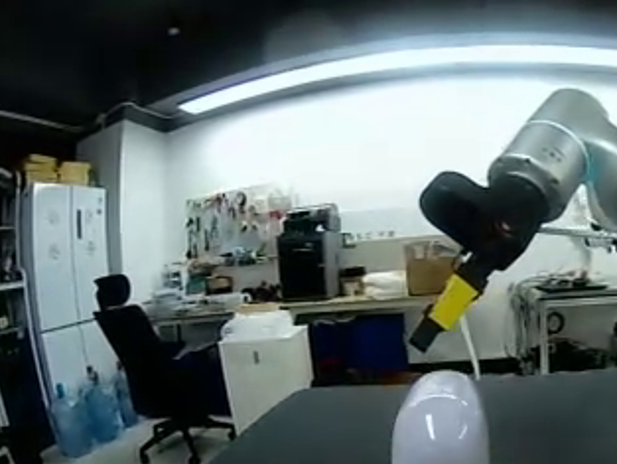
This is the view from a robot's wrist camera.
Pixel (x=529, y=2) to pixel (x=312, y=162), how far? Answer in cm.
215.7 centimeters
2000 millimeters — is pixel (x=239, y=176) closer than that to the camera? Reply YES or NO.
NO
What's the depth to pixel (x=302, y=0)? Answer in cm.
300.7 centimeters
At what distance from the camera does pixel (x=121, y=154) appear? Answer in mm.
3566 millimeters
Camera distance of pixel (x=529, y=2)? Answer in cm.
253.2 centimeters
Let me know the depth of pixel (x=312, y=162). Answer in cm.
350.5 centimeters
